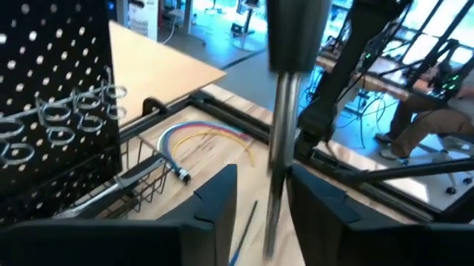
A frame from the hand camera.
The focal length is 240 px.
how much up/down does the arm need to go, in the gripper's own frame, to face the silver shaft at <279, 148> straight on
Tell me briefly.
Estimate: 1.7 cm up.

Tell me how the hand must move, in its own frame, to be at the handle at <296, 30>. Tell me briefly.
1.0 cm right, 6.1 cm up and 0.7 cm back, gripper frame.

